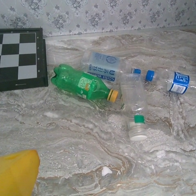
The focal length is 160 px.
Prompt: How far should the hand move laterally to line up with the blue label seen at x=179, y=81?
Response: Right 16.4 cm.

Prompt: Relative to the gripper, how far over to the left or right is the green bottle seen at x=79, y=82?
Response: Left 8.9 cm.

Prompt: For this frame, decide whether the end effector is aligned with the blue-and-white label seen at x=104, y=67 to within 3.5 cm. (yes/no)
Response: No.

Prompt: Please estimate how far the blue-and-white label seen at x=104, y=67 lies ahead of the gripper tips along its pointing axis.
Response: Around 33.4 cm.

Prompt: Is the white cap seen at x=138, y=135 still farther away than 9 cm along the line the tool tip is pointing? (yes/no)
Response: Yes.

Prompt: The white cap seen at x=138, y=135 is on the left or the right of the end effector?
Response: Right.

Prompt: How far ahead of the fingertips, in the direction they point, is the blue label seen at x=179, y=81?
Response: Around 33.7 cm.

